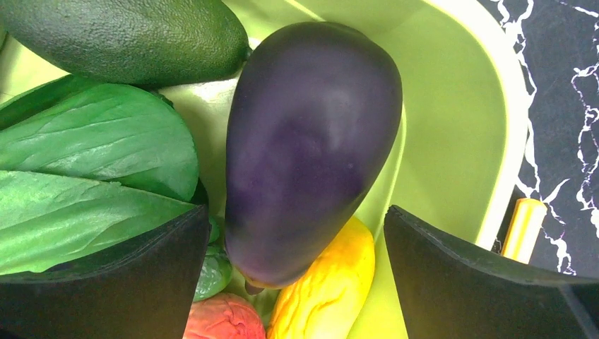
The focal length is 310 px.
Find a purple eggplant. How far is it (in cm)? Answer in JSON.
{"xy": [311, 148], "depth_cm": 10.6}
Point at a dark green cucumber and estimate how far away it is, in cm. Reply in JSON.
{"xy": [128, 39], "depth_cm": 11.5}
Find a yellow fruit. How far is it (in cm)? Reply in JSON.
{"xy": [328, 289], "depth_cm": 16.6}
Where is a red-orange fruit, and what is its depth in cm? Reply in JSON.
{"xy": [222, 320], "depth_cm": 16.0}
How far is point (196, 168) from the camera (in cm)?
13.8
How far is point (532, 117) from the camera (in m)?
0.202
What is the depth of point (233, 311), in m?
0.168
